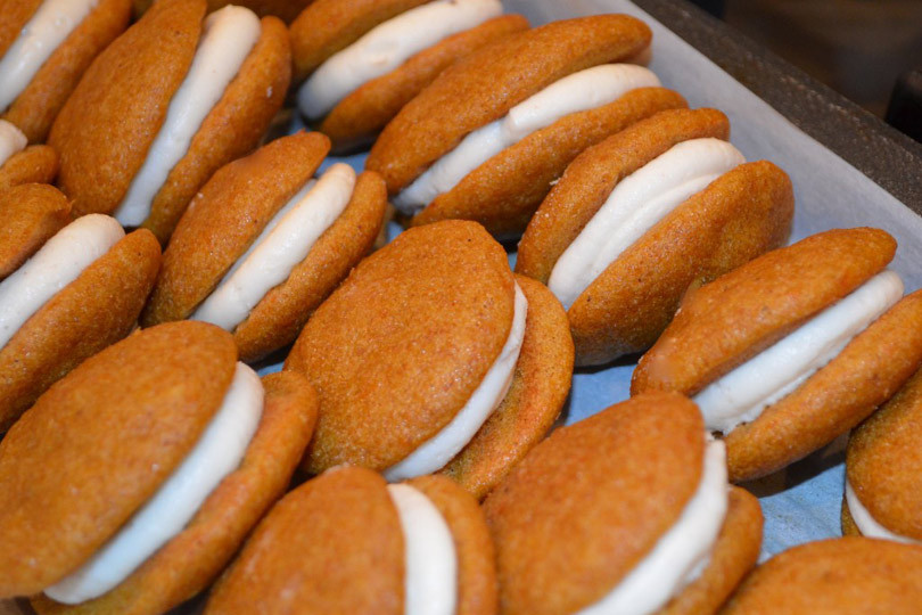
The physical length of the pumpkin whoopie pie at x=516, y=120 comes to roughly 2.8in.
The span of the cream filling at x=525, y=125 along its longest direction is 2.7in.
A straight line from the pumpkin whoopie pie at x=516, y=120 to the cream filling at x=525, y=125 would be 0.1in long.
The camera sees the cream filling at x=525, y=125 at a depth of 11.9in.
